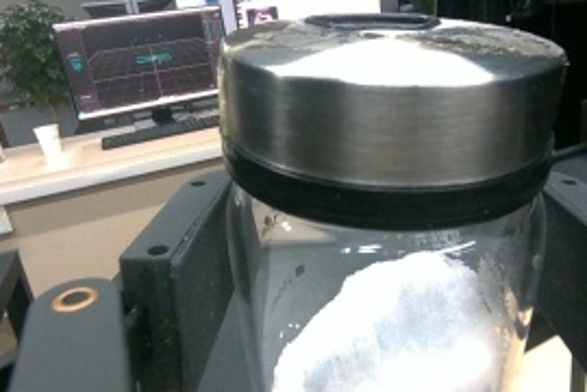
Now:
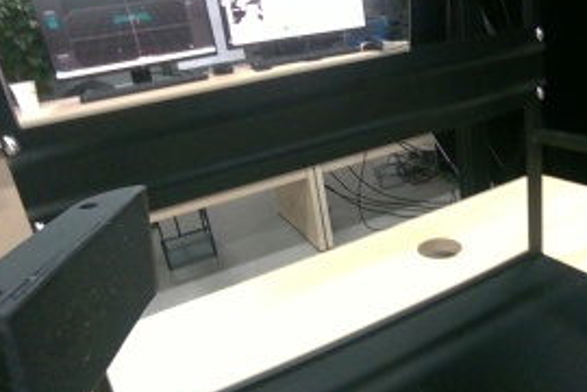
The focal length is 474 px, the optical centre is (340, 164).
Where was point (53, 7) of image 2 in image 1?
[77, 49]
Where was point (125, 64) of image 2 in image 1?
[146, 103]
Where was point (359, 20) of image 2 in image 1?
hidden
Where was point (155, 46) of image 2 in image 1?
[176, 86]
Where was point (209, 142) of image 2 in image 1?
out of view
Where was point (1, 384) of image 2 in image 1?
on the gripper
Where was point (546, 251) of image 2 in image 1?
out of view
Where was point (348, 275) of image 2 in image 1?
out of view
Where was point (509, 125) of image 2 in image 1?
hidden
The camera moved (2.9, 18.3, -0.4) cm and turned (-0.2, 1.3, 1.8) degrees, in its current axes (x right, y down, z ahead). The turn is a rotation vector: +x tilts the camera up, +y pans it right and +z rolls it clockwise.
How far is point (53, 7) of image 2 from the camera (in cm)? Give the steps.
In image 1: (77, 49)
Lens distortion: small
Without the rotation = (77, 49) rotated by (0.2, -1.3, -1.8) degrees = (59, 54)
Disparity in y = 54 - 7 = 47 px
Pixels from centre = 54 - 164 = -110 px
Depth = (focal length * move down - pixels from centre * move ahead) / disparity = (474 * 18.3 - (-110) * (-0.4)) / 47 = (8674.2 - 44) / 47 = 8630.2 / 47 = 183.6 cm
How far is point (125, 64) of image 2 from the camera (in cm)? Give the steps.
In image 1: (146, 103)
Lens distortion: small
Without the rotation = (146, 103) rotated by (0.2, -1.3, -1.8) degrees = (131, 107)
Disparity in y = 107 - 64 = 43 px
Pixels from centre = 107 - 164 = -57 px
Depth = (focal length * move down - pixels from centre * move ahead) / disparity = (474 * 18.3 - (-57) * (-0.4)) / 43 = (8674.2 - 22.8) / 43 = 8651.4 / 43 = 201.2 cm
